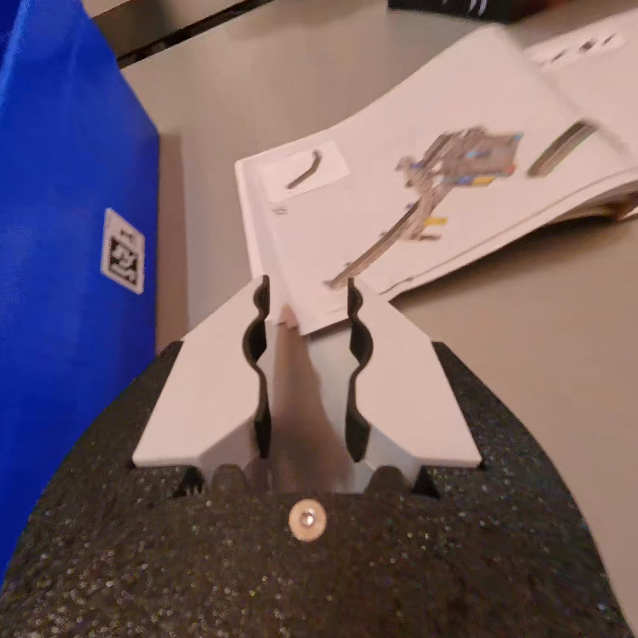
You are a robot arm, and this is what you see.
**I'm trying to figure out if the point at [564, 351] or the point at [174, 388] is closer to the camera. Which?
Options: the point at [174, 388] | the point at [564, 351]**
the point at [174, 388]

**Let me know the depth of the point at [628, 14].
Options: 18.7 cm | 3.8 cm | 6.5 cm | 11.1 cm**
18.7 cm

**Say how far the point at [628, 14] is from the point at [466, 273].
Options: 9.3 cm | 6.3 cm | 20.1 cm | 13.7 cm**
20.1 cm

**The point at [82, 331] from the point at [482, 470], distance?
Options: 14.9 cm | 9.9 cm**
14.9 cm

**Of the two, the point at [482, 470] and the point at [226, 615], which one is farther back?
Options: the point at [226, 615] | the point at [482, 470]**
the point at [482, 470]

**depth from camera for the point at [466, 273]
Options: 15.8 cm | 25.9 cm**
15.8 cm

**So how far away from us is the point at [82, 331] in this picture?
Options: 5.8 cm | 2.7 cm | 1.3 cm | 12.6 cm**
12.6 cm

